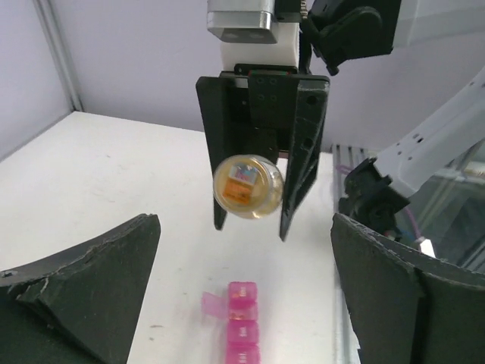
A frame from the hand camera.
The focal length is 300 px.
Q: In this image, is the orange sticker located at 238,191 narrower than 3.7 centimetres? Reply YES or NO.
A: YES
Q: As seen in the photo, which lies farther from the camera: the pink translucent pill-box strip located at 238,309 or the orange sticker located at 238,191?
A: the pink translucent pill-box strip
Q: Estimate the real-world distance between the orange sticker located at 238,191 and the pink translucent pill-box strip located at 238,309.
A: 251 millimetres
